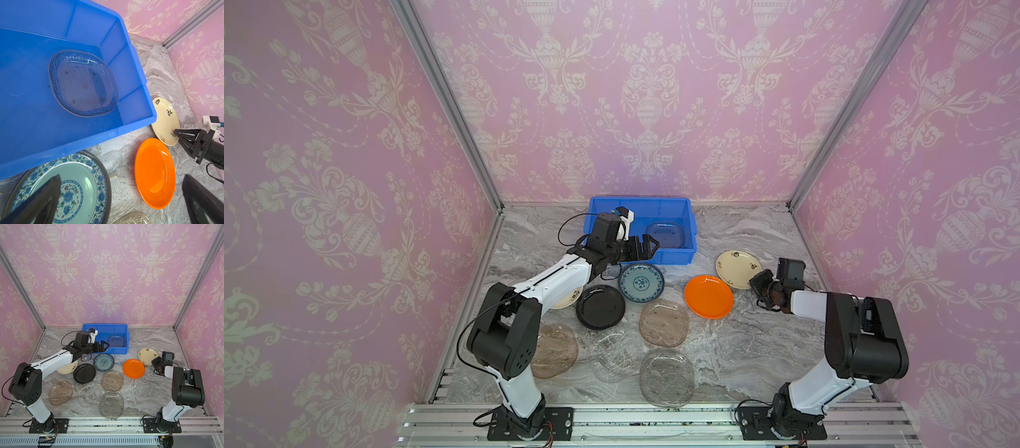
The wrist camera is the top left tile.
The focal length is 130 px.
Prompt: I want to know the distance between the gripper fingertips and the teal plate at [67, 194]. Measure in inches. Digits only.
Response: 6.3

